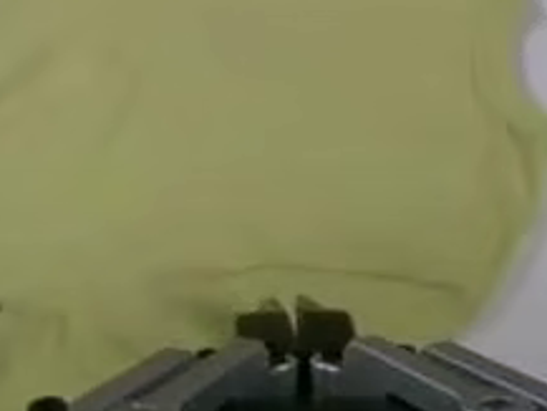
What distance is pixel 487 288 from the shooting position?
33.2 centimetres

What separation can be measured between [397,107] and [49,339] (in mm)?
211

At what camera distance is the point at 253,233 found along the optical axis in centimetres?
37.5

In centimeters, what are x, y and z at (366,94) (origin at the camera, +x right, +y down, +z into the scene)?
(5.0, -6.0, 45.0)

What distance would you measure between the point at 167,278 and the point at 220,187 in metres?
0.064

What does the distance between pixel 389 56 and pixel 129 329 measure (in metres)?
0.230

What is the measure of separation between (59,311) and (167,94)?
0.557ft

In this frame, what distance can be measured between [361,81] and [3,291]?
0.217 m

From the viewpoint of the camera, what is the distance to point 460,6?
1.663 ft

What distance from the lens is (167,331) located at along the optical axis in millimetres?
331

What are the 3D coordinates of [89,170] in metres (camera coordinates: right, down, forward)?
(-0.095, -0.019, 0.432)

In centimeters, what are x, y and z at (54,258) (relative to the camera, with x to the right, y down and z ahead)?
(-9.9, 2.3, 38.1)

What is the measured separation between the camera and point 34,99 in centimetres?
49.7

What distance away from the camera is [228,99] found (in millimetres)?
466

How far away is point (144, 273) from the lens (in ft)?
1.191

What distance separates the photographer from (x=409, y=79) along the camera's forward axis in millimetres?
453

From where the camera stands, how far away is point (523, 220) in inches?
14.12
